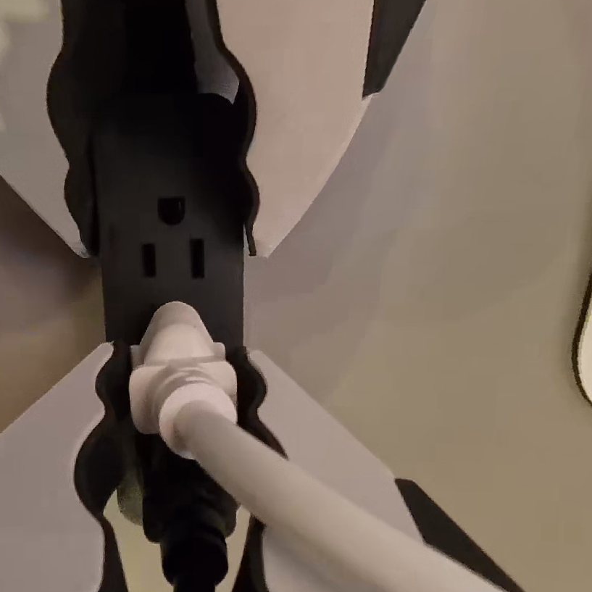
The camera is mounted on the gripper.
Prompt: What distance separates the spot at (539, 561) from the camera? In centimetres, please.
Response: The depth is 22.5 centimetres.

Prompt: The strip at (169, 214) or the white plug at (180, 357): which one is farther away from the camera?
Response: That's the strip.

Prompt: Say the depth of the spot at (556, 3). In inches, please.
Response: Approximately 7.9 inches.

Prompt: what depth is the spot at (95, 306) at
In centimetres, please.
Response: Roughly 17.3 centimetres.

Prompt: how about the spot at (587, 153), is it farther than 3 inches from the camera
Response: Yes.

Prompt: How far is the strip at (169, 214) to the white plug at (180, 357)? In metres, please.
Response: Approximately 0.051 metres.

